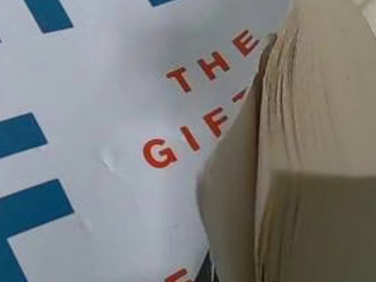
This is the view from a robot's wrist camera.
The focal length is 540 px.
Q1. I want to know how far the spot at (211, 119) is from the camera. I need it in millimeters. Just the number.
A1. 122

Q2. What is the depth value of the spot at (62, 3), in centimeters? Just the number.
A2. 13.2

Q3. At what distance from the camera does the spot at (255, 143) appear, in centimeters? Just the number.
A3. 7.1

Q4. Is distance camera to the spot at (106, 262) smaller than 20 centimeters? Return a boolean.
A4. True

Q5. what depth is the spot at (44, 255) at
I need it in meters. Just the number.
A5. 0.107

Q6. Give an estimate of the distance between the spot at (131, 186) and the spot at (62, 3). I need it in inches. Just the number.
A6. 1.9

